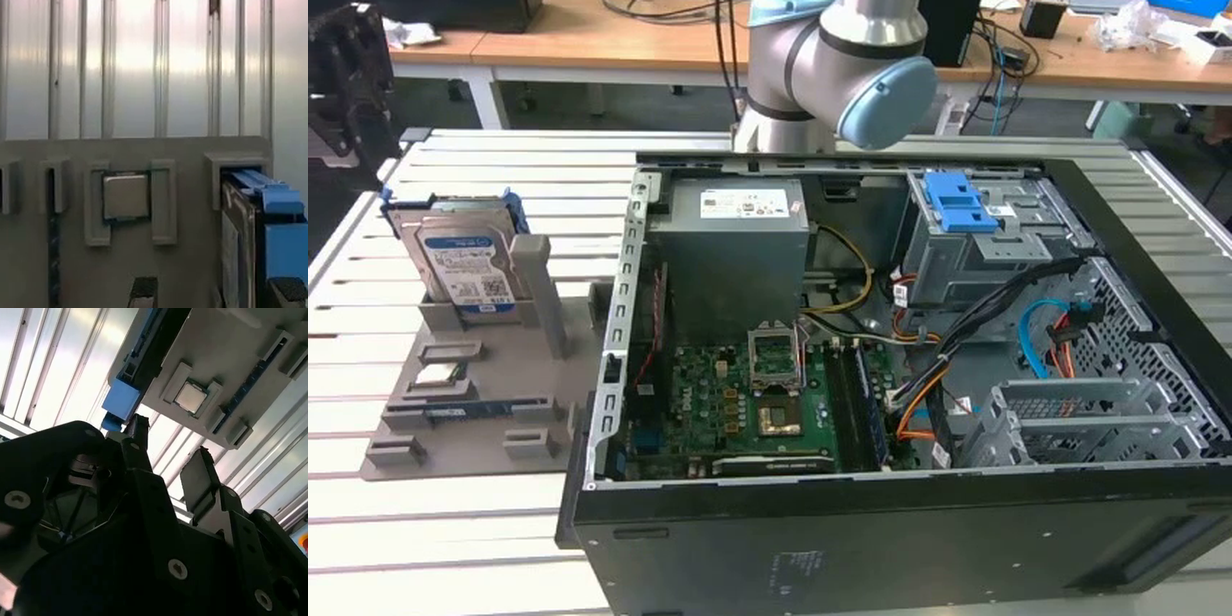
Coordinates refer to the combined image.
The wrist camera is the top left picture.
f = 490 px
i wonder if the processor chip at x=124, y=195 is wider than 0.7 in Yes
How far do you reckon the processor chip at x=124, y=195 is from the disk at x=265, y=227? Measure in inches. A rough figure will do. Looks like 6 in.
Along the viewing direction, how far away is the processor chip at x=124, y=195? Measure in inches. A rough figure will do. 14 in, roughly.
